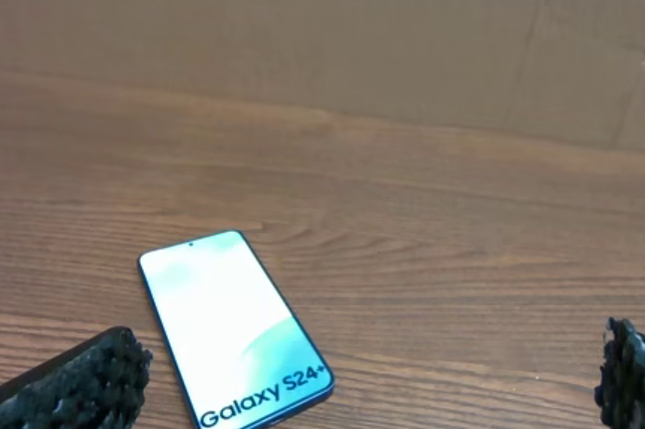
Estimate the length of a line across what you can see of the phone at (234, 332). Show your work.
Physical size ≈ 7.2 cm
Edges: (172, 354), (293, 312)
Size in pixels = √((293 − 172)² + (354 − 312)²) = 128 px
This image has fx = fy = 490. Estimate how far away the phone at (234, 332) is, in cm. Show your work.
Depth = focal length × physical size / size in pixels = 490 × 7.2 / 128 = 27.6 cm
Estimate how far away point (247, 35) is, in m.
0.583
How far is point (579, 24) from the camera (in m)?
0.566
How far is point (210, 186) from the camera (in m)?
0.440
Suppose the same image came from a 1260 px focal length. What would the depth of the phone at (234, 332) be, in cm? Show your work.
Depth = focal length × physical size / size in pixels = 1260 × 7.2 / 128 = 70.9 cm
